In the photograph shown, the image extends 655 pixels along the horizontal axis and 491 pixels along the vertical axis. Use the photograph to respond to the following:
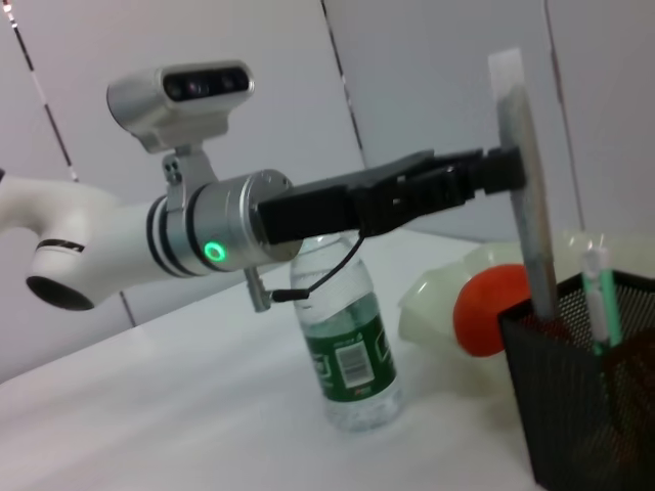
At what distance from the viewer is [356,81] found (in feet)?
2.97

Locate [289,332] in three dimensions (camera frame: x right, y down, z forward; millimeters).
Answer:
(-51, 95, 685)

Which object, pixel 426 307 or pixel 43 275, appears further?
pixel 426 307

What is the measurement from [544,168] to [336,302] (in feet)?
1.09

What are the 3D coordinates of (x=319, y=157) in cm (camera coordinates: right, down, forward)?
(-2.3, -13.8, 94.5)

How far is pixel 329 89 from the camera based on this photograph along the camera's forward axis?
3.059 ft

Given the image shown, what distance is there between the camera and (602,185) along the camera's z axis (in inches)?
23.25

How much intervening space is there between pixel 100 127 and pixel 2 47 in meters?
0.14

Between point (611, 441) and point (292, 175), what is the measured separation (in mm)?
706

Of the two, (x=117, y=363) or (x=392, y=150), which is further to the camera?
(x=392, y=150)

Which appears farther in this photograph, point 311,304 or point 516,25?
point 516,25

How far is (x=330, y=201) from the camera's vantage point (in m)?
0.34

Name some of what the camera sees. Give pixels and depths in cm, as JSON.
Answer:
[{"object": "green art knife", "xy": [603, 295], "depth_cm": 32.6}, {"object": "glue", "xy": [530, 220], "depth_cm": 30.8}, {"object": "pen holder", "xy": [583, 410], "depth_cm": 29.1}]

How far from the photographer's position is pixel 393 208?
320 millimetres

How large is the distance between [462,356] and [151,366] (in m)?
0.41

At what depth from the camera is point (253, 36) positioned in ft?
2.88

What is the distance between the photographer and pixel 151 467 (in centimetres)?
49.7

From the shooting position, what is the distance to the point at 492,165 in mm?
304
